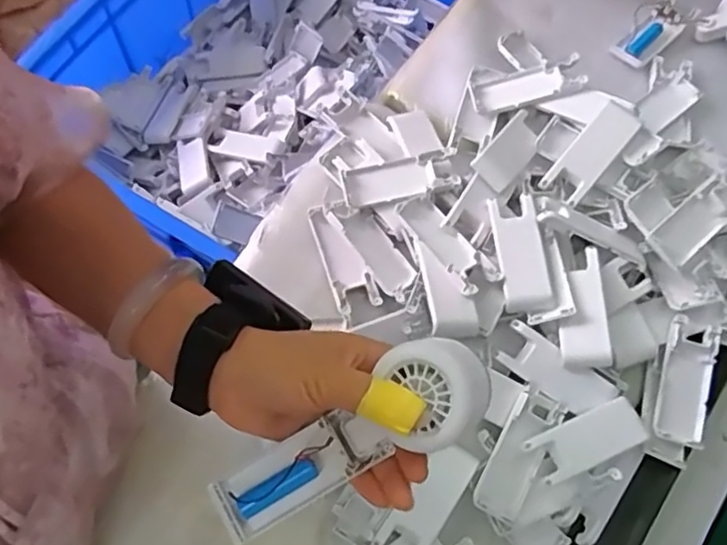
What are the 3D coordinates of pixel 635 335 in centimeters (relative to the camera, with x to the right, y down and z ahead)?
(23.2, 5.4, 55.4)

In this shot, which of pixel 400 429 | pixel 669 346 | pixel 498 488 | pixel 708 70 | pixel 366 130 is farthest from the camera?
pixel 708 70

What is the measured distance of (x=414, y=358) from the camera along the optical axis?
0.335 m

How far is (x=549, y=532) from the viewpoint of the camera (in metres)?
0.499

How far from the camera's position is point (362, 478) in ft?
1.224

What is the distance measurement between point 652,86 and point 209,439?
550 mm

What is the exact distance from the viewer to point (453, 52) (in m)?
0.645

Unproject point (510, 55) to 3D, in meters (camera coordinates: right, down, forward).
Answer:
(0.148, -0.218, 0.643)

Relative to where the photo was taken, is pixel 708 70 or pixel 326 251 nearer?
pixel 326 251

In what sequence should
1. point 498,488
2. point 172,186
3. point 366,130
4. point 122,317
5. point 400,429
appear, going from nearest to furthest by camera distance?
point 400,429, point 122,317, point 498,488, point 366,130, point 172,186

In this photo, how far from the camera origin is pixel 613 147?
1.888 ft

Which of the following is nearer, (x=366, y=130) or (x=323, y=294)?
(x=323, y=294)

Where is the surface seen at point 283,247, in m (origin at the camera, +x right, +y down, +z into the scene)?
(-0.074, -0.023, 0.581)

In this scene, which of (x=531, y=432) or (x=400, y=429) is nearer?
(x=400, y=429)

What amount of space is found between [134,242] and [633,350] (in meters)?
0.416

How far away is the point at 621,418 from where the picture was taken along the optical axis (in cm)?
51.6

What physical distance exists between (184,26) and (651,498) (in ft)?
2.589

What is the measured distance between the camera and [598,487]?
0.490 metres

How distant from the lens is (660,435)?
1.720 feet

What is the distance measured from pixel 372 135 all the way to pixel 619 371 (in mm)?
309

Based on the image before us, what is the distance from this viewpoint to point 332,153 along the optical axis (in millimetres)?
604

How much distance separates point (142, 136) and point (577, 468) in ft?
2.051

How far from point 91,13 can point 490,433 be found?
2.103 ft
